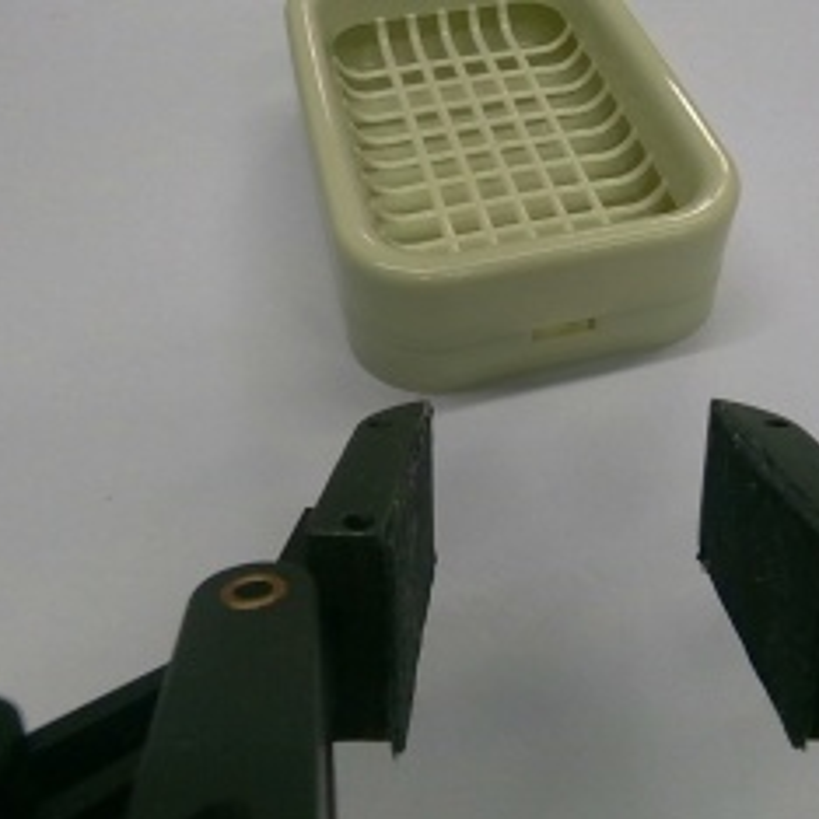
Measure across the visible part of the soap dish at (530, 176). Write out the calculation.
Physical size: about 8.3 cm
Opposite edges: (326, 205), (703, 127)
Size in pixels = sqrt((703 - 326)^2 + (205 - 127)^2) = 385 px
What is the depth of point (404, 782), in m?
0.123
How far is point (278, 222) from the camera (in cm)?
19.6
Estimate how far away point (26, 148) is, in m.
0.214
